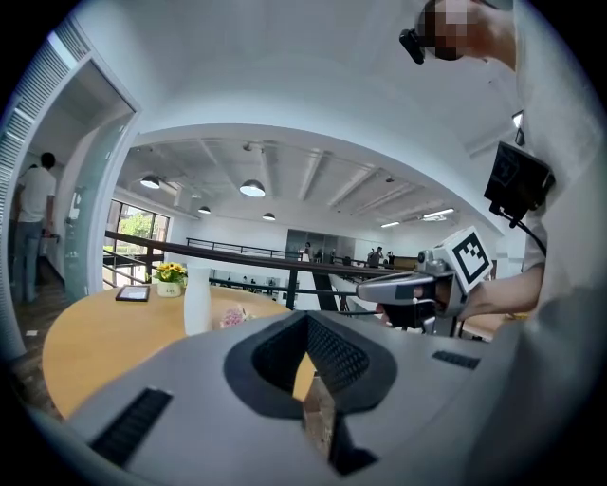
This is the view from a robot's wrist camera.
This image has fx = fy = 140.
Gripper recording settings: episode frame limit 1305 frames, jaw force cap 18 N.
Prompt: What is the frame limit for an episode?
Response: 1305 frames

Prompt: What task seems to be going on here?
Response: A person seems to be using hand-held grippers to handle items at a table.

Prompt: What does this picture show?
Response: A fisheye view from a gripper shows a round wooden table with yellow flowers and a white bottle-like object, beside a railing in a bright white room, with a person holding another device at the right.

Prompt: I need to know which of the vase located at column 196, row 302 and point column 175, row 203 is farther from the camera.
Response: Point column 175, row 203.

